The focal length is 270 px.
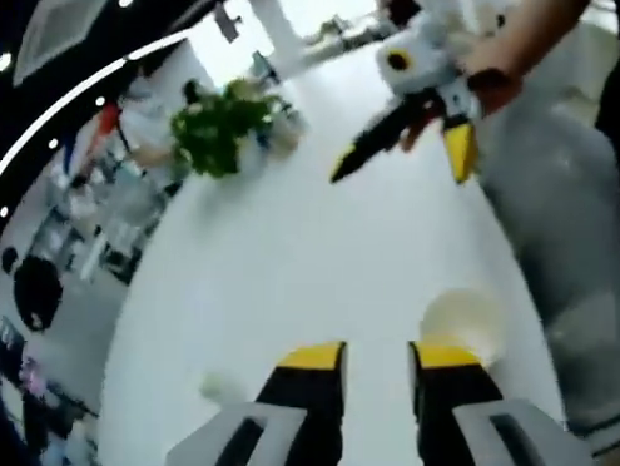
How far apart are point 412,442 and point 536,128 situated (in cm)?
41.0

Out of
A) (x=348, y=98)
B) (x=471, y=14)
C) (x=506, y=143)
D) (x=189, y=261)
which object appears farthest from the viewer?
(x=471, y=14)

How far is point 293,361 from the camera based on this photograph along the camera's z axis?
9.4 centimetres

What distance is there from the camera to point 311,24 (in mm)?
3749

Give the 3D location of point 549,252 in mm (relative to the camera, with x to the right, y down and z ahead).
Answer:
(276, 25, 219)

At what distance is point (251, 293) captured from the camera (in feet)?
1.585

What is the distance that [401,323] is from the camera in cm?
30.3

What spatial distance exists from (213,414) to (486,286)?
0.463 m

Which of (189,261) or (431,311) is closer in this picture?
(431,311)

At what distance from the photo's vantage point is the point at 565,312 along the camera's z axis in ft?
0.592

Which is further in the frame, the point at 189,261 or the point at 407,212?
the point at 189,261

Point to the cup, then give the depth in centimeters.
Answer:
[460,318], 18.0 centimeters

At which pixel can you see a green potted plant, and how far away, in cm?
(224, 125), 66.9 cm

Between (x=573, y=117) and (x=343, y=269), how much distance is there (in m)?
0.387

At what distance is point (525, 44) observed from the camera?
6.55 inches

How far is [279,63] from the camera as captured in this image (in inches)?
170.27

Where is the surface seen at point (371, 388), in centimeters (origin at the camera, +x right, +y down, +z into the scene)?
(6.3, 18.5, 27.2)

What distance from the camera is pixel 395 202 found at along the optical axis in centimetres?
43.8

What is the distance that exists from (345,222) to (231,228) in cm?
34.0
